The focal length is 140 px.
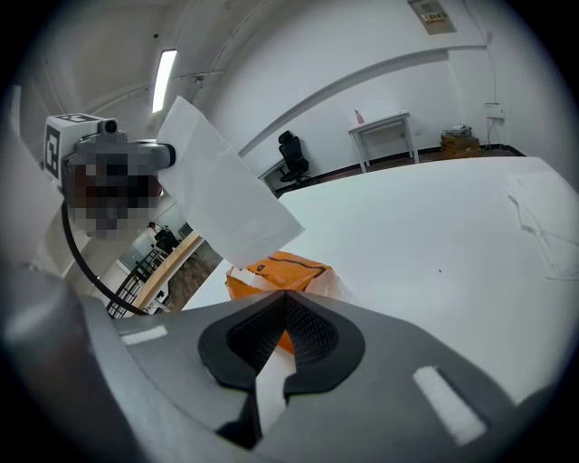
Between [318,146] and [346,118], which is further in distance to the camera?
[318,146]

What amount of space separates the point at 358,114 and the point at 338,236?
1964mm

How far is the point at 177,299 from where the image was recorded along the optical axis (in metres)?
1.834

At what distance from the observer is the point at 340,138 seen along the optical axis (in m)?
1.828

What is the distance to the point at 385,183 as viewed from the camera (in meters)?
0.244

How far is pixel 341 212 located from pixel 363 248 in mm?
107

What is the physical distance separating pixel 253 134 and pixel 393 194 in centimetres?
295.0

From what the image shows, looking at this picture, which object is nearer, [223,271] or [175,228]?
[223,271]

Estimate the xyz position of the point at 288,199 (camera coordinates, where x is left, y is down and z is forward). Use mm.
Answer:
(10, -97, 476)

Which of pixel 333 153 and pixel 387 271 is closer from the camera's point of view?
pixel 387 271

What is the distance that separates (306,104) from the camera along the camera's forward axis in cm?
164.8

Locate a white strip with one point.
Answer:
(450, 405)

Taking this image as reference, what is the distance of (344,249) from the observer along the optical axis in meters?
0.188

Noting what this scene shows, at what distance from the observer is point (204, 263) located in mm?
2377

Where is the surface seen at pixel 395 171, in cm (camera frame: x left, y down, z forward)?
(-24.0, -12.6, 25.3)

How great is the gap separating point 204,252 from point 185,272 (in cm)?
67.5

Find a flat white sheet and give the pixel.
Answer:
(543,216)

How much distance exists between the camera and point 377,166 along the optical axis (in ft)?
5.588

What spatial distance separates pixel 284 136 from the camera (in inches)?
84.97
